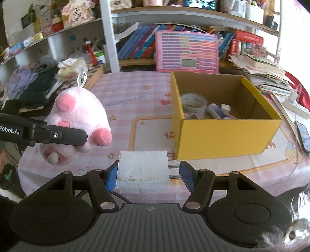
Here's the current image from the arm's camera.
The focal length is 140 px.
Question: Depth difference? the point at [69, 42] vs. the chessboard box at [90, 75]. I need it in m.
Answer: ~0.21 m.

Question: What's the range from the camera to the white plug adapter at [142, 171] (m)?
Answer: ~0.12 m.

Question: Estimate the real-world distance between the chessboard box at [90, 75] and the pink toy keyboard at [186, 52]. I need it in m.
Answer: ~0.47 m.

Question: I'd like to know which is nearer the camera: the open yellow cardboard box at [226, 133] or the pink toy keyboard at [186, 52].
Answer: The open yellow cardboard box.

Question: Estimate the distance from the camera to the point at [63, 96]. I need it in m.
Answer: ~0.13 m.

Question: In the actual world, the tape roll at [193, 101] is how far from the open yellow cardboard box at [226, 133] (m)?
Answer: ~0.21 m.

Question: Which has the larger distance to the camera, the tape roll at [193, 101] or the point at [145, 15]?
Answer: The point at [145, 15].

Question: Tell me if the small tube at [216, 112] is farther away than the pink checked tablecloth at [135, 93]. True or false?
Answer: False.

